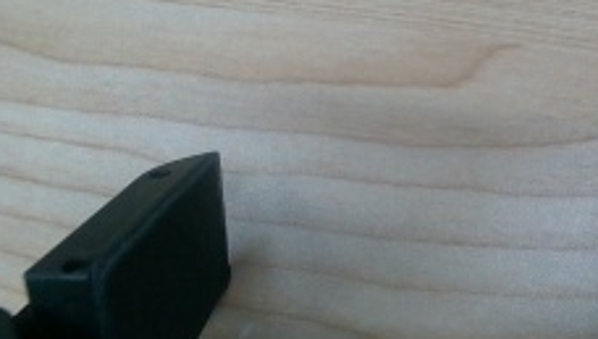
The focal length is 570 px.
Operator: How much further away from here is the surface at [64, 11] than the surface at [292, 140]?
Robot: about 3.2 centimetres
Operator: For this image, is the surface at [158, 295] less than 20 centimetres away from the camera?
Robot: yes
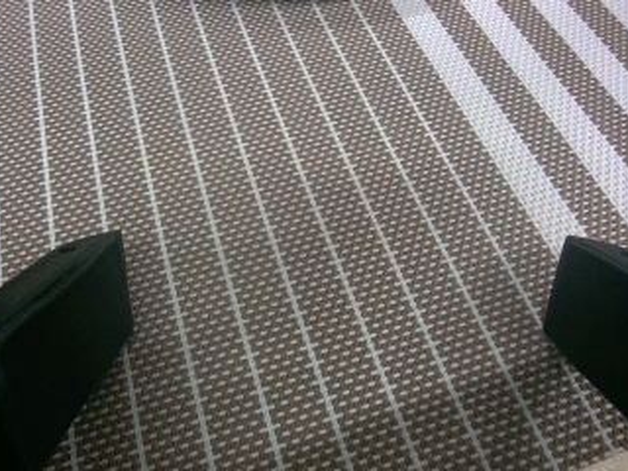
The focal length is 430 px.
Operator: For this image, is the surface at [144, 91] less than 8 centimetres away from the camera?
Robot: no
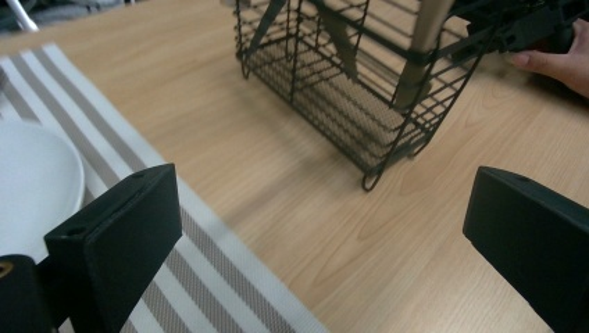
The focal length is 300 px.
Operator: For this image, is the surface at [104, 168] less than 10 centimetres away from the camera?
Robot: no
